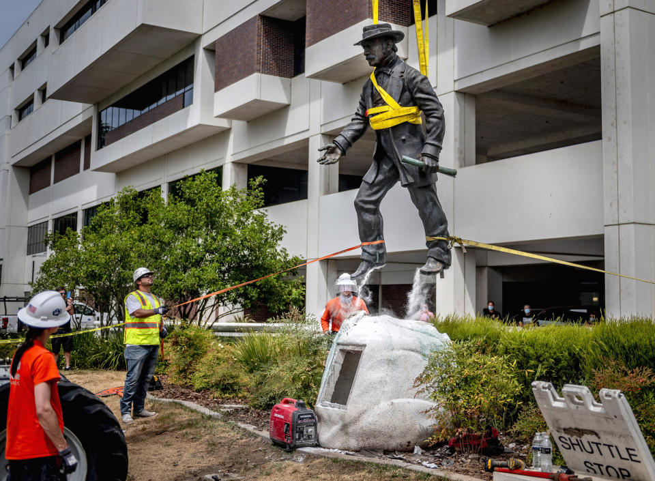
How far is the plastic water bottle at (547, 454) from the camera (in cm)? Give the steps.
Endpoints: (546, 432), (546, 471)
Physical size ≈ 32.2 cm
Size in the image = 471 - 432 = 39 px
Focal length ≈ 720 px
Depth = focal length × physical size / size in the image = 720 × 32.2 / 39 = 594.5 cm
